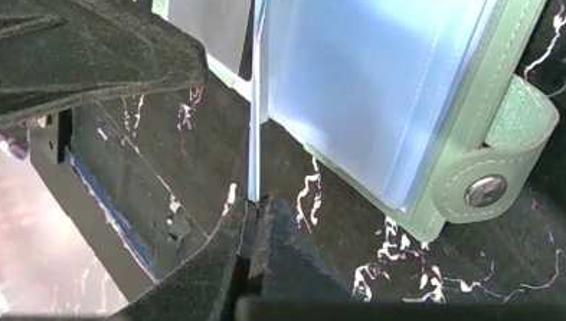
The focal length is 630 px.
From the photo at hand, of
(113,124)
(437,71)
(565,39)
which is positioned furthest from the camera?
(113,124)

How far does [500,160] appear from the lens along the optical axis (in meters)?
0.13

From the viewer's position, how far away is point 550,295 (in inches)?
6.83

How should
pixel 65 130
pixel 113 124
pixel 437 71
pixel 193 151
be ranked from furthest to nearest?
pixel 65 130 → pixel 113 124 → pixel 193 151 → pixel 437 71

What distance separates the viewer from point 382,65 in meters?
0.18

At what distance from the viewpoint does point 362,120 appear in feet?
0.64

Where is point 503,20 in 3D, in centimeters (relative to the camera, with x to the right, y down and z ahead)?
(5.6, -3.5, 15.5)

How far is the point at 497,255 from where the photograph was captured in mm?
183

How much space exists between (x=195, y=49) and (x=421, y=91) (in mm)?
67

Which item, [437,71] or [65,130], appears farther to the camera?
[65,130]

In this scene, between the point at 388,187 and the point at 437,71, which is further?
the point at 388,187

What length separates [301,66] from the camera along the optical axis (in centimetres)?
20.6

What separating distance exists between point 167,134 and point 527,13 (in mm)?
199

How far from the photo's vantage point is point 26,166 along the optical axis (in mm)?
502

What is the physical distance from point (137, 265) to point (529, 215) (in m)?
0.27

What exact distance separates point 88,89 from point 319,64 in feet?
0.26

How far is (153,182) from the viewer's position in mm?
344

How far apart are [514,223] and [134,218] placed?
0.26 metres

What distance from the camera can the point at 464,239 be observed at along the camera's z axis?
0.19 metres

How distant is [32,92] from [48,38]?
18 mm

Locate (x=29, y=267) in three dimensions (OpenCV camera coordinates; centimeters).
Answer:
(-23.3, 9.8, 58.0)

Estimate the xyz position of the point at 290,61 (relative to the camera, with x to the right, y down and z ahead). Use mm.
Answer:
(2, -34, 209)

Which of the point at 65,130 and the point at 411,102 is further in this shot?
the point at 65,130
